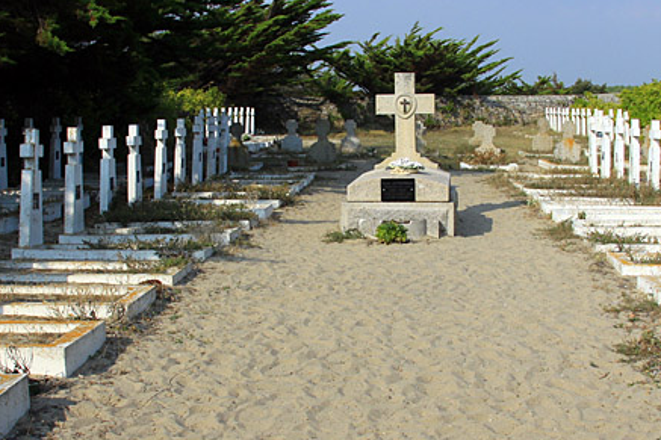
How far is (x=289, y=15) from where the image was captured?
3659cm

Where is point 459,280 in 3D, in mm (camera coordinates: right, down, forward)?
(1380, 648, 10420)

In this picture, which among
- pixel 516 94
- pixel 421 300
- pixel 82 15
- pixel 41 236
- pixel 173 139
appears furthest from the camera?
pixel 516 94

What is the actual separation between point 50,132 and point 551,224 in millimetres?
11216

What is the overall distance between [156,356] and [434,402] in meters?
2.23

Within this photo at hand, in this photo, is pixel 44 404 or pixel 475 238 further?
pixel 475 238

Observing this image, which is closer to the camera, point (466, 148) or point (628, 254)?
point (628, 254)

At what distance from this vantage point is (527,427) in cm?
578

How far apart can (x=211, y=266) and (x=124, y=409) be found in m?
4.96

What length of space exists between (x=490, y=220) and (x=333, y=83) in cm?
2795

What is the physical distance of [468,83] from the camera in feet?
145

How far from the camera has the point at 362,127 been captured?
4236 cm

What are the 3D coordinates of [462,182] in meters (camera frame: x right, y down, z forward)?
(3.14, -0.90, 23.13)

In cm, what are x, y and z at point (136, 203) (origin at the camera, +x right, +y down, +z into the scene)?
(-311, -27, 1563)

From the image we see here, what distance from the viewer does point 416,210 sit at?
44.9 ft

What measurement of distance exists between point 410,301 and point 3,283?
394 centimetres

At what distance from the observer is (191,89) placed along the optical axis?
33.7m

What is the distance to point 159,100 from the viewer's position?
2344 centimetres

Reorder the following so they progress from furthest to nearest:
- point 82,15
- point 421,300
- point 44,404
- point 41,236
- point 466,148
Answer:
point 466,148 > point 82,15 > point 41,236 > point 421,300 > point 44,404

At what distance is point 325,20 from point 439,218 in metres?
24.5

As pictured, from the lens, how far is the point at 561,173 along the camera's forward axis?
22686 mm

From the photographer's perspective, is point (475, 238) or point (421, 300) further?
point (475, 238)

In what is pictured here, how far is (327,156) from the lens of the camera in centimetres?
2784
